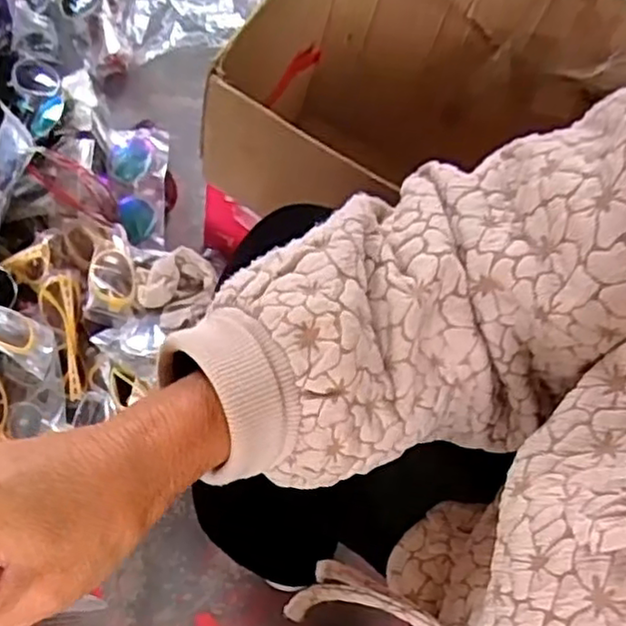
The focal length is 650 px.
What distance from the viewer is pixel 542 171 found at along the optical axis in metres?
0.30

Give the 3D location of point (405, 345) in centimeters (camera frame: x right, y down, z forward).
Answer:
(3.3, 1.6, 27.5)

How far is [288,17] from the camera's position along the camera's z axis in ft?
2.79

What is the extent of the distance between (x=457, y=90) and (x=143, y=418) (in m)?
0.79

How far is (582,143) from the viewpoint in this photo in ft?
1.00

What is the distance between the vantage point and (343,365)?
0.826ft

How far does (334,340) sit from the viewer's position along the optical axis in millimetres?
253

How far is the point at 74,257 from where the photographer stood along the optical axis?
2.598 ft

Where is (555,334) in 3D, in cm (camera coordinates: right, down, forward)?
(8.7, 1.3, 27.7)

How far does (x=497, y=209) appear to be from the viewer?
30.7cm

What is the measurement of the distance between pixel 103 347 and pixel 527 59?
1.838 feet

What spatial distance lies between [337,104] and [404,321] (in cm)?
71.7

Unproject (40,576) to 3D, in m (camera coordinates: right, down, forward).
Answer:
(-0.092, 0.088, 0.194)

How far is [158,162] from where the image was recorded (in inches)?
35.24

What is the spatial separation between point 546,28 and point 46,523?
0.82 meters

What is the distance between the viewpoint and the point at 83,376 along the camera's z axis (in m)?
0.75

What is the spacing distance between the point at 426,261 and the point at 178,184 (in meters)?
0.68
